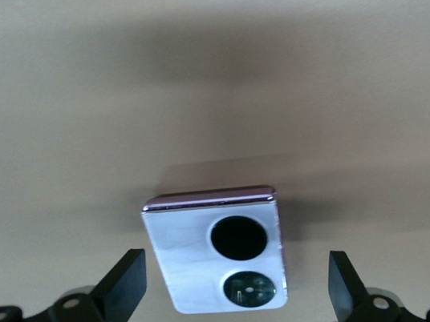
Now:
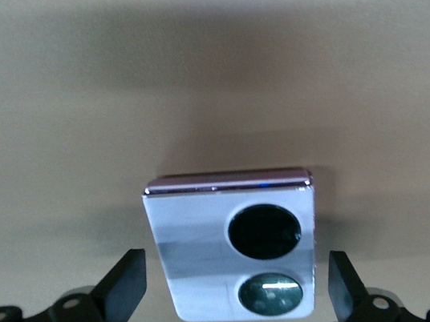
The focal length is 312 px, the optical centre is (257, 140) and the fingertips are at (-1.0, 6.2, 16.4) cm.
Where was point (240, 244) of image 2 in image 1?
[221, 248]
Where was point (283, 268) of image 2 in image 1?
[257, 267]
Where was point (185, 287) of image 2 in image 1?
[180, 284]
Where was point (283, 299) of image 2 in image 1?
[259, 292]
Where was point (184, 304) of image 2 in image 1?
[181, 299]
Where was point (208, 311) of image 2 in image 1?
[200, 304]
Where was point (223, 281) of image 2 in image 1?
[210, 279]
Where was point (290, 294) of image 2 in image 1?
[265, 288]
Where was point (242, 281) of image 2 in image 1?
[225, 278]
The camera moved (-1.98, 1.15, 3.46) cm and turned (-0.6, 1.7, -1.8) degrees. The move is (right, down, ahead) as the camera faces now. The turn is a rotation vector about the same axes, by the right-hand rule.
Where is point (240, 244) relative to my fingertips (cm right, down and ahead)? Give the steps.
In image 1: (221, 248)
Lens distortion: small
Without the rotation = (221, 248) rotated by (0.6, -1.7, 1.8) degrees = (208, 243)
Parallax in x = 208 - 240 = -32 px
Pixels from centre = 208 - 257 = -49 px
Depth = (focal length * move right - pixels from centre * move ahead) / parallax = (312 * (-1.98) - (-49) * 3.46) / (-32) = (-617.76 - (-169.54)) / (-32) = -448.22 / (-32) = 14.0 cm
Right of the camera = (x - centre x) * depth / focal length = (240 - 257) * 14.0 / 312 = -0.8 cm
Down from the camera = (y - centre y) * depth / focal length = (244 - 140) * 14.0 / 312 = 4.7 cm
Offset = (right, down, depth) - fingertips = (-0.8, 4.7, 14.0) - (-1.0, 6.2, 16.4) = (0.2, -1.5, -2.4) cm
Would closing now pinch that exact spot? maybe
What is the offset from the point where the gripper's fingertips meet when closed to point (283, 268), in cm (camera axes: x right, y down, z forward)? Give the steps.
In image 1: (257, 267)
Lens distortion: small
Without the rotation = (257, 267) rotated by (0.6, -1.7, 1.8) degrees = (244, 263)
Parallax in x = 244 - 283 = -39 px
Pixels from centre = 244 - 257 = -13 px
Depth = (focal length * move right - pixels from centre * move ahead) / parallax = (312 * (-1.98) - (-13) * 3.46) / (-39) = (-617.76 - (-44.98)) / (-39) = -572.78 / (-39) = 14.7 cm
Right of the camera = (x - centre x) * depth / focal length = (283 - 257) * 14.7 / 312 = 1.2 cm
Down from the camera = (y - centre y) * depth / focal length = (268 - 140) * 14.7 / 312 = 6.0 cm
Offset = (right, down, depth) - fingertips = (1.2, 6.0, 14.7) - (-1.0, 6.2, 16.4) = (2.2, -0.2, -1.7) cm
Would closing now pinch that exact spot? maybe
